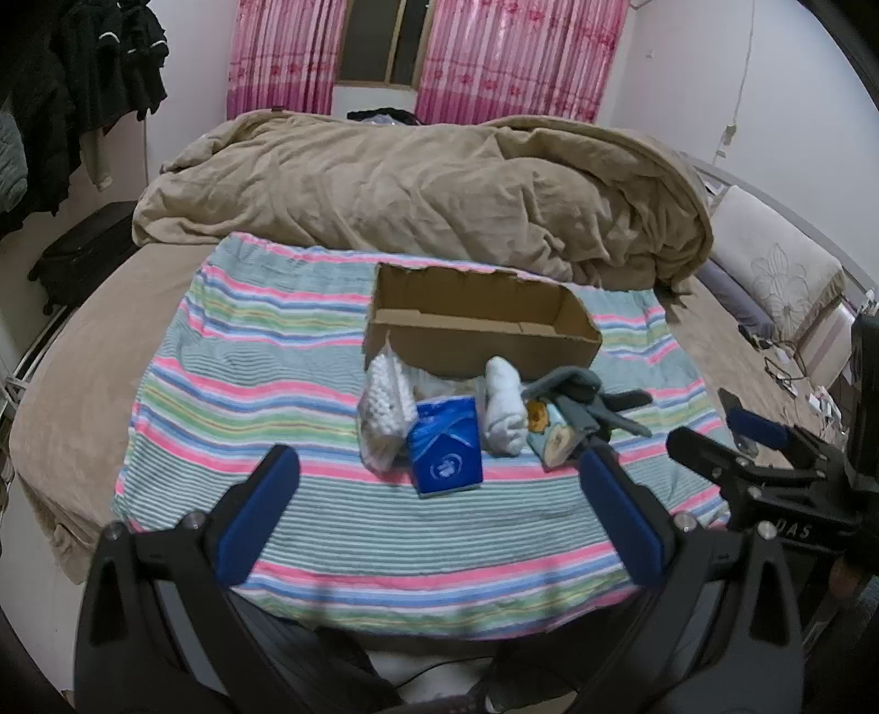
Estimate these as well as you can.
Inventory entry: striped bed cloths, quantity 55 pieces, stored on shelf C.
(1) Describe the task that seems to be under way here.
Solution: Someone seems to be using grippers to pack or sort a group of small items on a bed.
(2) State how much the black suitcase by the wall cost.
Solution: The photo doesn't show what the suitcase cost, so I can't tell.
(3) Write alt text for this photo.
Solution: A wide-angle view of a bedroom with black grippers in front of a striped cloth, an open cardboard container and several small items on a bed.
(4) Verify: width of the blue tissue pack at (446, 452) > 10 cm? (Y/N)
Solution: N
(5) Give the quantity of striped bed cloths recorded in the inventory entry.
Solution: The entry records 55 pieces.
